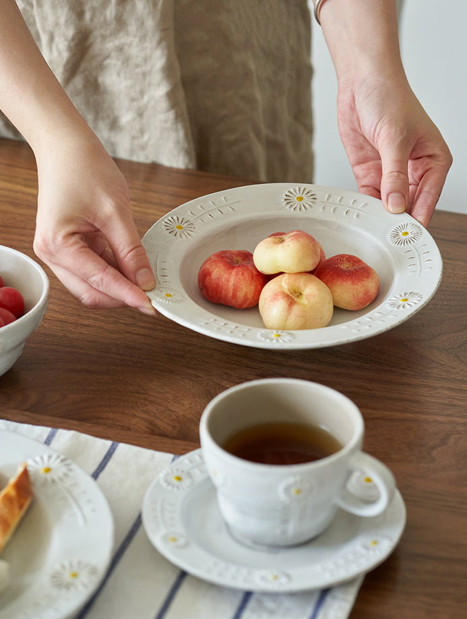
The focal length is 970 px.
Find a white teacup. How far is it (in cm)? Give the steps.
Pixel: (290, 485)
Endpoints: (201, 423), (387, 505)
Size in the image = √((387 − 201)² + (505 − 423)²) = 203 px
Real size ≈ 10.9 cm
Depth = focal length × real size ÷ size in the image = 970 × 10.9 ÷ 203 = 52.1 cm
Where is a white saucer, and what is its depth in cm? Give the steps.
Pixel: (259, 568)
Endpoints: (142, 518), (385, 558)
Size in the image = √((385 − 142)² + (558 − 518)²) = 246 px
Real size ≈ 13.4 cm
Depth = focal length × real size ÷ size in the image = 970 × 13.4 ÷ 246 = 52.8 cm
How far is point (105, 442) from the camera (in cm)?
61.4
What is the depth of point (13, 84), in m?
0.74
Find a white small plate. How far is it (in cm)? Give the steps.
Pixel: (288, 213)
Endpoints: (149, 255), (442, 263)
Size in the image = √((442 − 149)² + (263 − 255)²) = 293 px
Real size ≈ 23.2 cm
Depth = focal length × real size ÷ size in the image = 970 × 23.2 ÷ 293 = 76.8 cm
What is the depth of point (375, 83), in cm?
84.8
